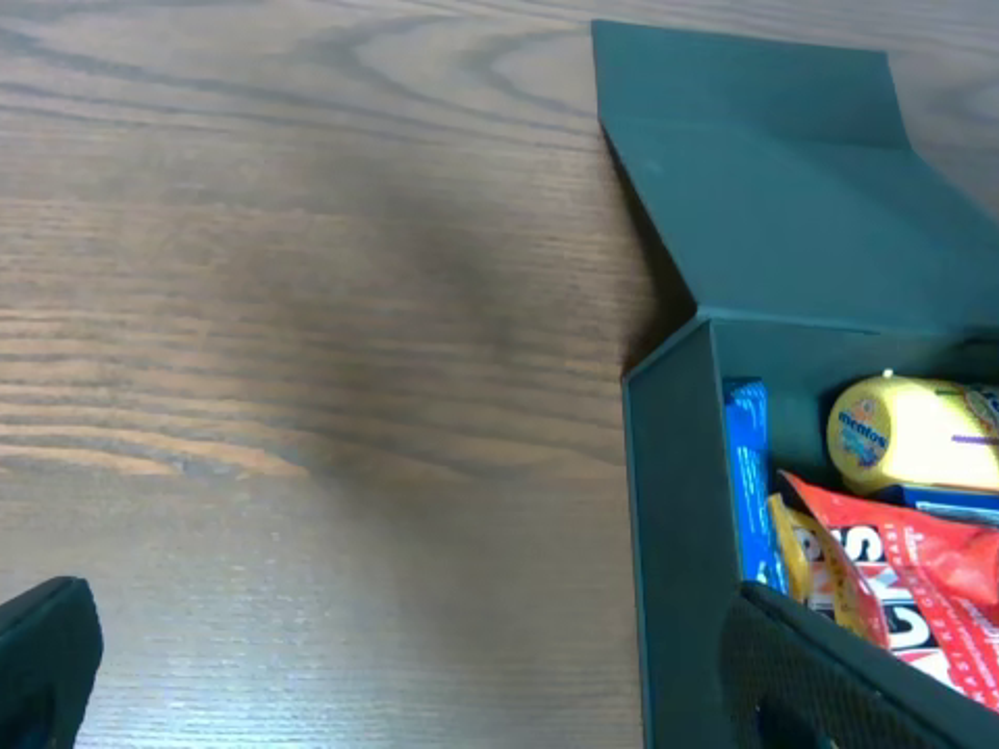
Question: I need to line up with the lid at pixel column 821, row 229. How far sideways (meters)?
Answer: Right 0.207 m.

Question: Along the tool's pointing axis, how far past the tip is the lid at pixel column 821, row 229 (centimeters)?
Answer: Around 26.1 cm.

